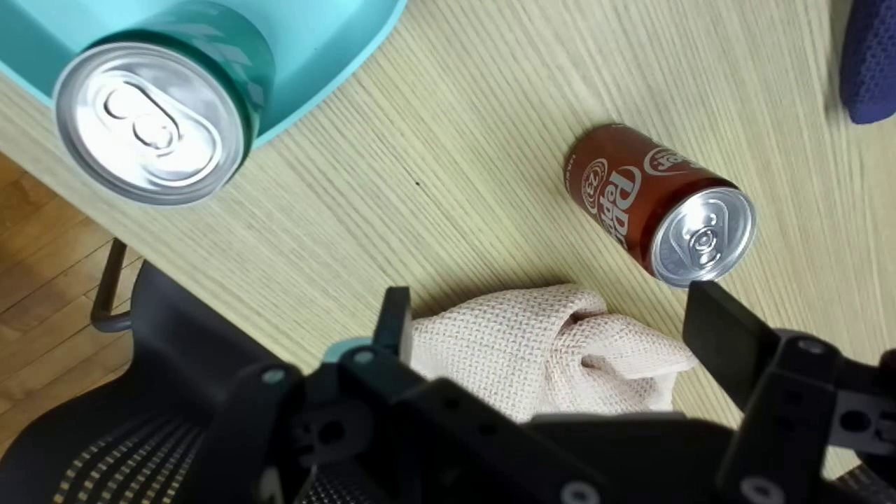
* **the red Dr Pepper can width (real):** 6 centimetres
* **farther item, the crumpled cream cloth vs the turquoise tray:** The crumpled cream cloth
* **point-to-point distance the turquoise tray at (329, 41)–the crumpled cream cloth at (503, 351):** 21 centimetres
